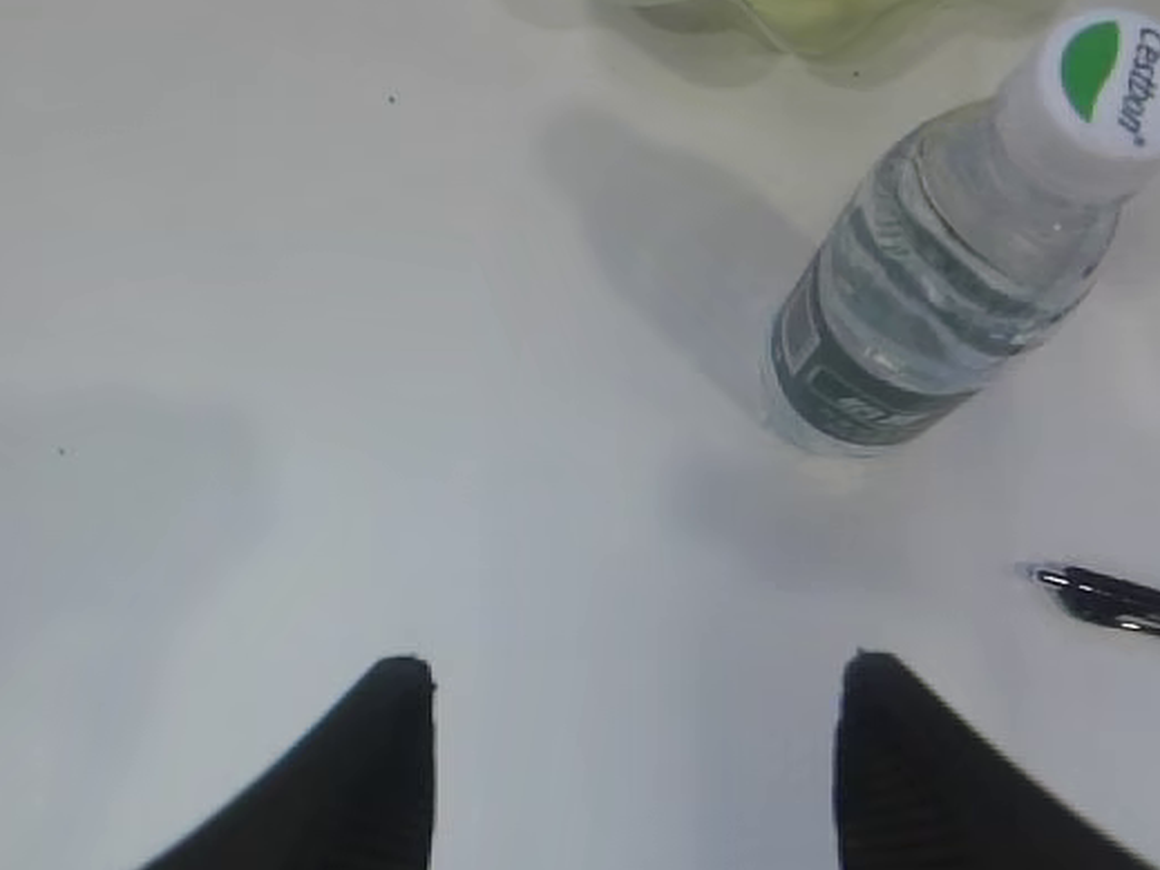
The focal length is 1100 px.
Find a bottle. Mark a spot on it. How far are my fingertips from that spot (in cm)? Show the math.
Where the fingertips would meet: pixel (636, 735), depth: about 12.0 cm
Bottle: pixel (939, 256), depth: about 24.0 cm
Forward = object depth - fingertip depth = 24.0 - 12.0 = 12.0 cm
Right of the fingertips: about 6.8 cm
Down from the fingertips: about -7.3 cm
Total distance = sqrt(forward^2 + right^2 + down^2) = sqrt(12.0^2 + 6.8^2 + (-7.3)^2) = 15.6 cm
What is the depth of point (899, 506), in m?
0.354
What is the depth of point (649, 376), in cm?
35.7
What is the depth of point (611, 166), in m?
0.375
